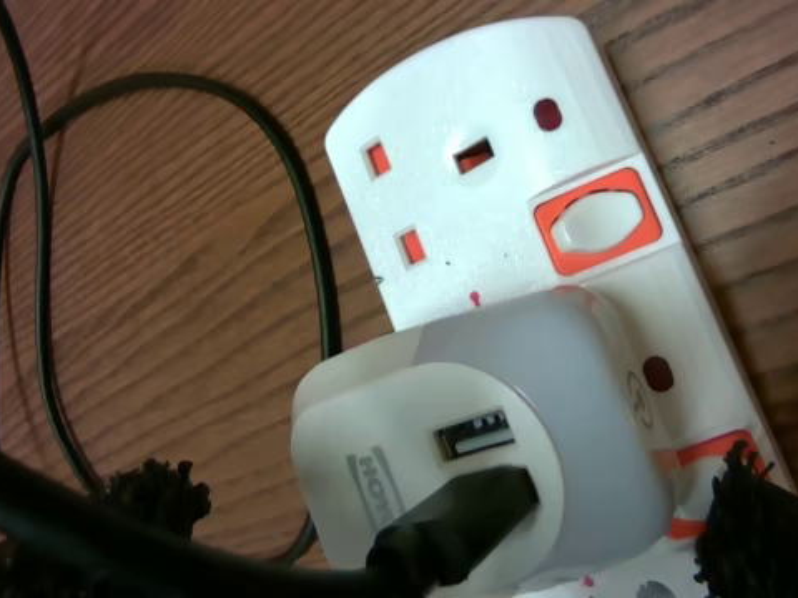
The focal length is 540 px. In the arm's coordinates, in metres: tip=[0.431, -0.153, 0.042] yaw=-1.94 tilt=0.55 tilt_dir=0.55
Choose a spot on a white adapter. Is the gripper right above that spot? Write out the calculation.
White adapter: at (497, 387)
Going straight down, the gripper lands at: (452, 494)
Error right in the image ≈ 0.011 m
Error up in the image ≈ 0.024 m
Image right, in the arm's axes = (cos(yaw), sin(yaw)) = (cos(-1.94), sin(-1.94)) = (-0.361, -0.933)
Image up, in the arm's axes = (-sin(yaw), cos(yaw)) = (0.933, -0.361)
Move = error right × image right + error up × image up = 0.011 × (-0.361, -0.933) + 0.024 × (0.933, -0.361) = (0.018, -0.019) m
New position = tip + move = (0.431, -0.153) + (0.018, -0.019) = (0.449, -0.172) m
Distance to move = √(0.018² + (-0.019)²) = 0.026 m
Lined up (within 0.02 m)? 0.026 ≥ 0.02, so no
